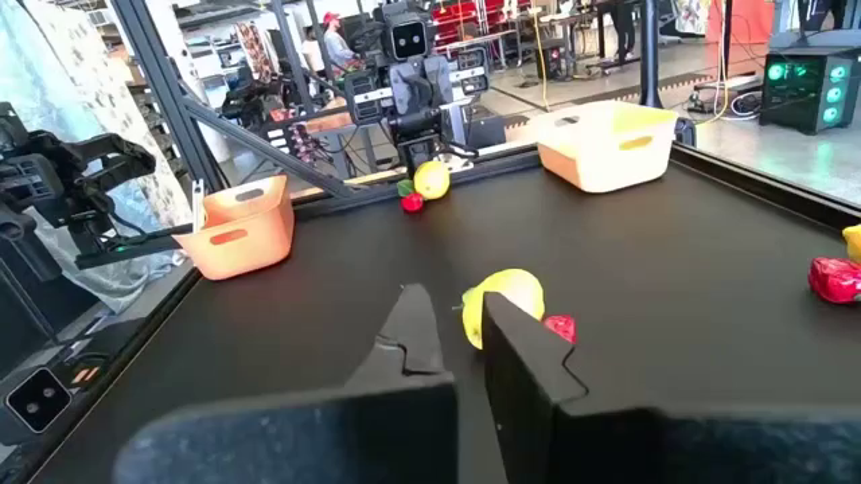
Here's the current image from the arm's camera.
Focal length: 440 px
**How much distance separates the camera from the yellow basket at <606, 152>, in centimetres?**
55 centimetres

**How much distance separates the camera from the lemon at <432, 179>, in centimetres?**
68 centimetres

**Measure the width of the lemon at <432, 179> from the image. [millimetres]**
53 millimetres

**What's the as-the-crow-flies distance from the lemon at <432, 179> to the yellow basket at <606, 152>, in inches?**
10 inches

